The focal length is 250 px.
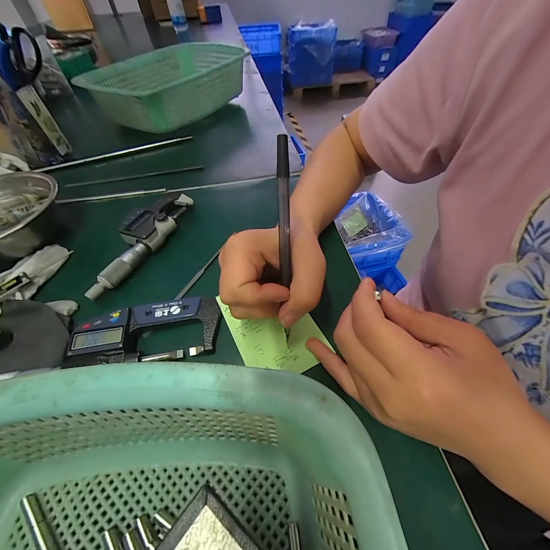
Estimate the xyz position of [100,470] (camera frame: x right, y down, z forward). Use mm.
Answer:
(-104, 116, 150)

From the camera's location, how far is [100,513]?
14.0cm

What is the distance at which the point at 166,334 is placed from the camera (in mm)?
218

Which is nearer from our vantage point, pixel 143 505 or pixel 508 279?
pixel 143 505

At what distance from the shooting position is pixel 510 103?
152 mm

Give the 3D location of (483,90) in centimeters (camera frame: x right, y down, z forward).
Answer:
(13.0, -11.5, 15.7)

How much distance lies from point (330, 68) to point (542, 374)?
9.064ft

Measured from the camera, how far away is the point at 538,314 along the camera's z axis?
0.161m

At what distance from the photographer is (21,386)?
0.108 metres

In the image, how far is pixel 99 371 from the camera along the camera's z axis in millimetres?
112

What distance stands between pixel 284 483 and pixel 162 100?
0.491 meters

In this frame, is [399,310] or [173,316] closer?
[399,310]

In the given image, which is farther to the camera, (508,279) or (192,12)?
(192,12)

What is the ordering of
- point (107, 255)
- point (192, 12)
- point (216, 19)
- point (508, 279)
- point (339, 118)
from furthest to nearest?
1. point (339, 118)
2. point (192, 12)
3. point (216, 19)
4. point (107, 255)
5. point (508, 279)

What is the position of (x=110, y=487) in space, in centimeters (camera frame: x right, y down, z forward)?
(-9.5, 12.3, 14.6)

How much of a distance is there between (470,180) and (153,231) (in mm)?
279

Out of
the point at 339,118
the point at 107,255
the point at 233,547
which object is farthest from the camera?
the point at 339,118

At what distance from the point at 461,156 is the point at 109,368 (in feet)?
0.835

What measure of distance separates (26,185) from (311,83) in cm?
264.3

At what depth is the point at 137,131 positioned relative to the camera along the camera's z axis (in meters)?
0.446

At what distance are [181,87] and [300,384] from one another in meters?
0.484

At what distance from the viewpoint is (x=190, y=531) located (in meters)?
0.082

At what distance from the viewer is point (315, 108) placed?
2246 mm
